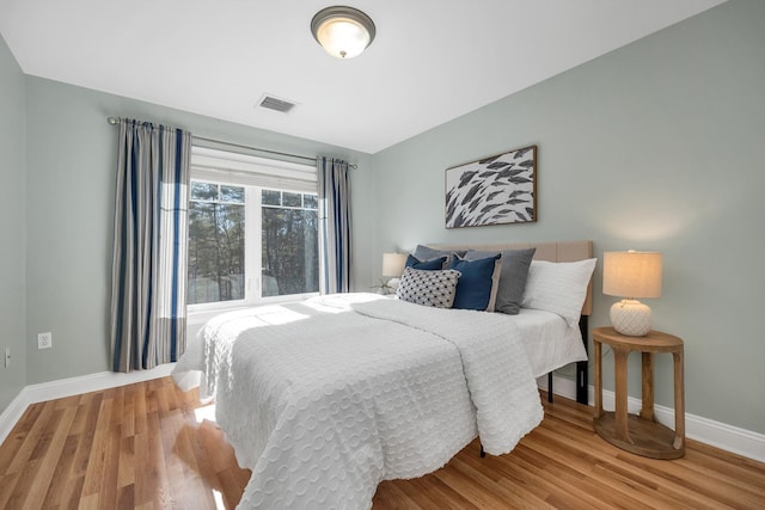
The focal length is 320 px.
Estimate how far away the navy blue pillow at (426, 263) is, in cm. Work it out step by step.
Opposite edges: (406, 259), (446, 261)
Real size: about 32.0 cm
Apparent size = sqrt((446 - 406)^2 + (261 - 259)^2) = 40 px
Depth = focal length * real size / apparent size = 320 * 32.0 / 40 = 256.0 cm
